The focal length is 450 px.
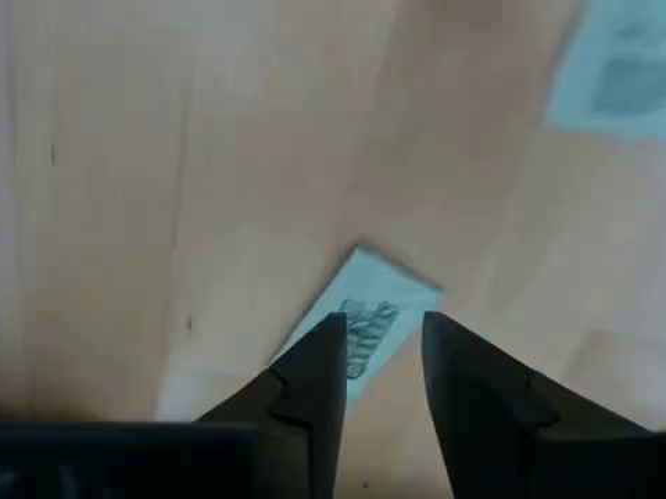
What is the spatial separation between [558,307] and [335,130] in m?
0.10

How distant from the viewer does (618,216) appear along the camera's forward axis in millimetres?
138

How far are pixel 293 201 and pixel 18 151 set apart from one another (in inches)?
3.07

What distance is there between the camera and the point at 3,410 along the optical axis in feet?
0.53

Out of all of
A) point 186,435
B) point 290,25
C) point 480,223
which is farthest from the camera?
point 480,223

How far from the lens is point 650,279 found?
0.15 metres

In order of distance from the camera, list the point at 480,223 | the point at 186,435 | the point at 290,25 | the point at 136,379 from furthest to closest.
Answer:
the point at 136,379 → the point at 480,223 → the point at 290,25 → the point at 186,435

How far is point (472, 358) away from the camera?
78mm

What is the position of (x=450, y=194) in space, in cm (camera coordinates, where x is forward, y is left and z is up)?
(13.4, -3.5, 1.6)

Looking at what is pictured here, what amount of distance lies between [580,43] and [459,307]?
83mm

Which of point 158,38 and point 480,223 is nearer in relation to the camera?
point 158,38

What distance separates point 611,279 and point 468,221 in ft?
0.18

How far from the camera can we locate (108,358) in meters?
0.15

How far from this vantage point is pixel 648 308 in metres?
0.15

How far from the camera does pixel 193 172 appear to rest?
0.13m

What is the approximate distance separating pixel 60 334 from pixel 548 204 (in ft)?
0.54

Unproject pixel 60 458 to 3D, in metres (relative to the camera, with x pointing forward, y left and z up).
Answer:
(0.035, 0.022, -0.017)

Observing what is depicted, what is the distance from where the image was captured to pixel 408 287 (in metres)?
0.15

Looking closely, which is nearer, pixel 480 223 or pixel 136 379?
pixel 480 223

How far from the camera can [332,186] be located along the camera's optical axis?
0.431 ft

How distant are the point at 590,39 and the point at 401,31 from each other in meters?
0.05

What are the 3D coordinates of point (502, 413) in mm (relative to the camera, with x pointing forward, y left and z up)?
(62, -24, -23)

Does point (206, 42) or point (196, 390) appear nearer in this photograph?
point (206, 42)
